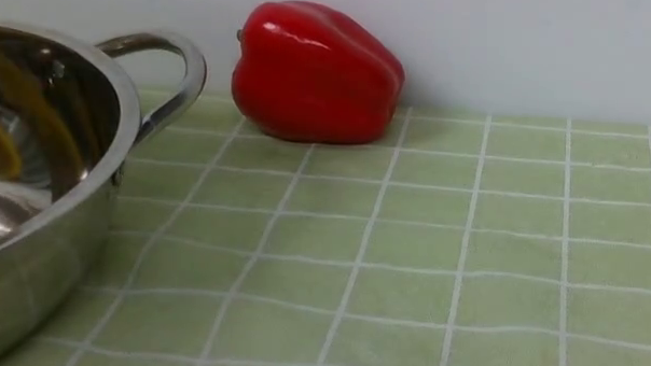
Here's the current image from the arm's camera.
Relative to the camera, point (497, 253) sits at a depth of 38 centimeters.
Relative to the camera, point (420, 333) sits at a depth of 34 centimeters.
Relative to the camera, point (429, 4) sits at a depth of 51 centimeters.
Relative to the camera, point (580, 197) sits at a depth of 43 centimeters.
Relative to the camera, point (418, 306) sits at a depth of 35 centimeters.
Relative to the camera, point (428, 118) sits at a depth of 51 centimeters.
